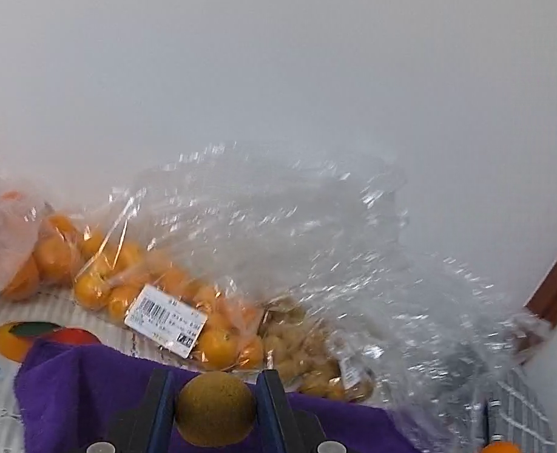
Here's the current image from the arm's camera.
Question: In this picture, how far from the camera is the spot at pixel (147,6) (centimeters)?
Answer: I'd estimate 27.3 centimeters.

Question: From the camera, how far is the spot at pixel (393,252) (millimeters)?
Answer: 347 millimeters, roughly.

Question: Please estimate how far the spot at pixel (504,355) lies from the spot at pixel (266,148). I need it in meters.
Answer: Around 0.257 meters, point to point.

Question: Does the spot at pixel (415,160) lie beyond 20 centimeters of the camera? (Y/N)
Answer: Y

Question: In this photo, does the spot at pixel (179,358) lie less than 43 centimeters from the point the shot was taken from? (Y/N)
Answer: Y

